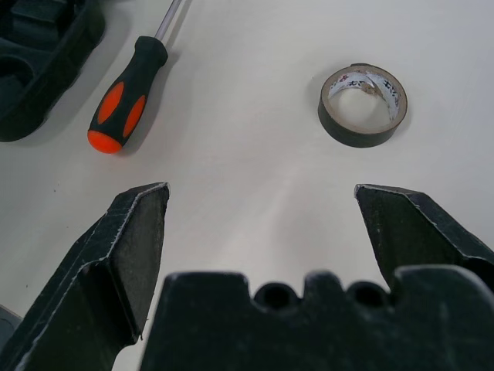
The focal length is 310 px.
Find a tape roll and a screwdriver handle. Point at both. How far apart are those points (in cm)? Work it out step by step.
Tape roll: at (373, 80), depth ≈ 19.3 cm
Screwdriver handle: at (119, 112), depth ≈ 19.7 cm
Difference in the image plane ≈ 16.3 cm
Depth difference = 19.7 - 19.3 = 0.4 cm
Distance = sqrt(difference in the image plane^2 + depth difference^2) = sqrt(16.3^2 + 0.4^2) = 16.3 cm
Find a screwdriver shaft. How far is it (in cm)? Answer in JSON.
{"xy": [167, 21], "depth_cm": 24.2}
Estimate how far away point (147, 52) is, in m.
0.215
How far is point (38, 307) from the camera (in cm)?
5.2
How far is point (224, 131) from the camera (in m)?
0.205
